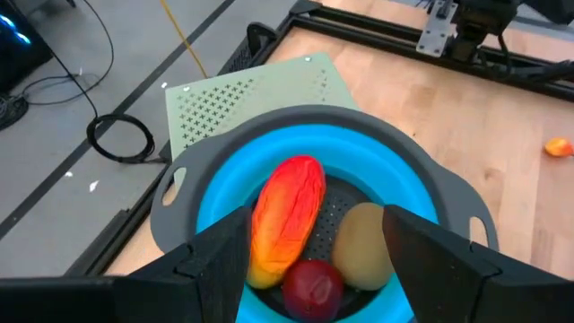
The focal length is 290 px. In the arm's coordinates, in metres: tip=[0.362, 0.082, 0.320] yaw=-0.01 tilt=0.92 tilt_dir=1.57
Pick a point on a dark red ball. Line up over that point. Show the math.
Dark red ball: pixel (312, 286)
Where the gripper would land: (306, 281)
Error right in the picture ≈ 0.005 m
Error up in the picture ≈ -0.004 m
Picture right, in the arm's axes = (cos(yaw), sin(yaw)) = (cos(-0.01), sin(-0.01)) = (1.000, -0.010)
Picture up, in the arm's axes = (-sin(yaw), cos(yaw)) = (0.010, 1.000)
Move = error right × picture right + error up × picture up = 0.005 × (1.000, -0.010) + (-0.004) × (0.010, 1.000) = (0.005, -0.004) m
New position = tip + move = (0.362, 0.082) + (0.005, -0.004) = (0.367, 0.078) m
Length of the move = √(0.005² + (-0.004)²) = 0.006 m
Lined up already (within 0.02 m)? 0.006 < 0.02, so yes
